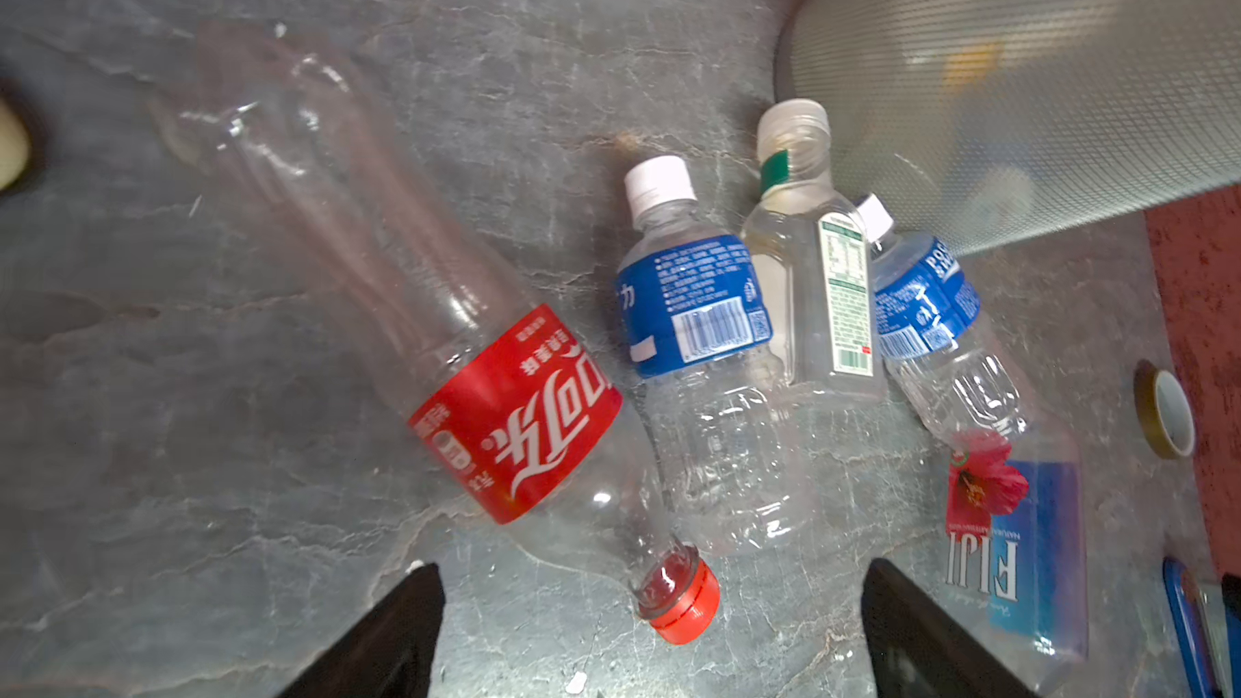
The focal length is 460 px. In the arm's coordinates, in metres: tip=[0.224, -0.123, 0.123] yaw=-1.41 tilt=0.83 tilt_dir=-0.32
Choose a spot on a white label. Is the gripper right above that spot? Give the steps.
White label: pixel (837, 229)
Where the gripper would land: (556, 538)
Offset right in the image ~ 0.136 m
Offset up in the image ~ 0.126 m
Image right, in the arm's axes = (cos(yaw), sin(yaw)) = (cos(-1.41), sin(-1.41)) = (0.160, -0.987)
Image up, in the arm's axes = (-sin(yaw), cos(yaw)) = (0.987, 0.160)
Move = offset right * image right + offset up * image up = 0.136 * (0.160, -0.987) + 0.126 * (0.987, 0.160) = (0.146, -0.114) m
Target = tip + move = (0.224, -0.123) + (0.146, -0.114) = (0.370, -0.237) m
Length of the move = sqrt(0.146**2 + (-0.114)**2) = 0.185 m
Lined up (within 0.02 m)? 0.185 >= 0.02, so no
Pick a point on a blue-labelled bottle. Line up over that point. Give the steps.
Blue-labelled bottle: pixel (741, 497)
Where the gripper would land: (556, 538)
Offset right in the image ~ 0.072 m
Offset up in the image ~ 0.009 m
Image right, in the arm's axes = (cos(yaw), sin(yaw)) = (cos(-1.41), sin(-1.41)) = (0.160, -0.987)
Image up, in the arm's axes = (-sin(yaw), cos(yaw)) = (0.987, 0.160)
Move = offset right * image right + offset up * image up = 0.072 * (0.160, -0.987) + 0.009 * (0.987, 0.160) = (0.020, -0.070) m
Target = tip + move = (0.224, -0.123) + (0.020, -0.070) = (0.244, -0.193) m
Length of the move = sqrt(0.020**2 + (-0.070)**2) = 0.073 m
Already lined up (within 0.02 m)? 0.073 >= 0.02, so no
